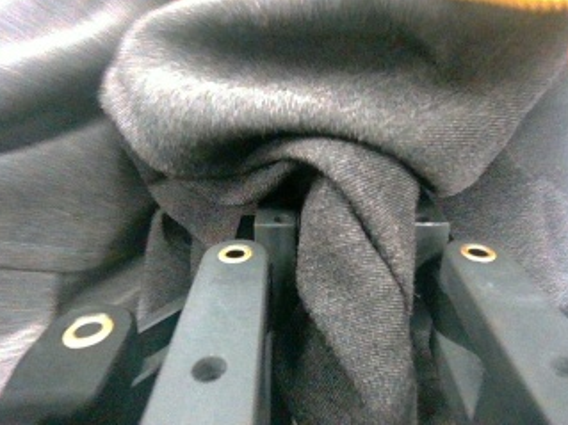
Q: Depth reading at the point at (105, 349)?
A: I'd estimate 6.4cm.
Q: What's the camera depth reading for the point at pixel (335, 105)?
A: 8.7cm or so.
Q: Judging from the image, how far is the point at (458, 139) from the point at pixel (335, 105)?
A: That's roughly 2.9cm.
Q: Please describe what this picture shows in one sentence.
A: The picture shows the dark grey jaws of a gripper, fitted with brass-coloured rings, against a mass of grey fabric.
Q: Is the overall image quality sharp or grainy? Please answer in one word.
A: Grainy
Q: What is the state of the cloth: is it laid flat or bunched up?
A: The cloth is bunched up.
